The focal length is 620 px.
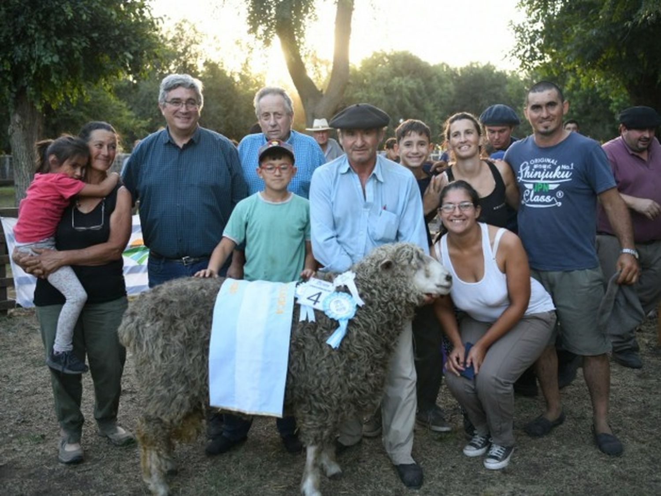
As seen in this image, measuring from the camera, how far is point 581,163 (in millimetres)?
4605

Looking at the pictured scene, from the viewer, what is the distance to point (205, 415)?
13.6ft

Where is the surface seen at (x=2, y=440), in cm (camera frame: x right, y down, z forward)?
(-266, 156, 505)

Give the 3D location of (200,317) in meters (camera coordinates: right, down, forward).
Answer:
(-0.81, 0.44, 3.91)

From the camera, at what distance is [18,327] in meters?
8.59

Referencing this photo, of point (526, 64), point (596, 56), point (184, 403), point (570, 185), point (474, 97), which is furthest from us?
point (474, 97)

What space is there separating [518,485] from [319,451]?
138 centimetres

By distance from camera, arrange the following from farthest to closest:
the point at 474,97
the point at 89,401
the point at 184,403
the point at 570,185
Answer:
the point at 474,97
the point at 89,401
the point at 570,185
the point at 184,403

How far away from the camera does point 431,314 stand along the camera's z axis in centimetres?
493

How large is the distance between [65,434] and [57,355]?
0.69 meters

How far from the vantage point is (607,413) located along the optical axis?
4.77 m

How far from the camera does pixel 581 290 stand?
4652 mm

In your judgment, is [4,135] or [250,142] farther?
[4,135]

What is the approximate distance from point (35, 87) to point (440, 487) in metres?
13.1

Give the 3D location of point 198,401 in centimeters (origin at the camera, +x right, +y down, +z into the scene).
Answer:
(-84, 97, 395)

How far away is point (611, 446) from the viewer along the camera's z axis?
181 inches

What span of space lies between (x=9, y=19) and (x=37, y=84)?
68.3 inches

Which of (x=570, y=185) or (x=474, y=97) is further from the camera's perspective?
(x=474, y=97)

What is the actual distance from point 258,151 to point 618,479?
3407 mm

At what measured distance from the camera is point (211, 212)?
187 inches

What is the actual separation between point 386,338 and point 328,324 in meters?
0.40

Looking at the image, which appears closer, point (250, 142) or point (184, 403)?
point (184, 403)

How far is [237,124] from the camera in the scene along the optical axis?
40.9m
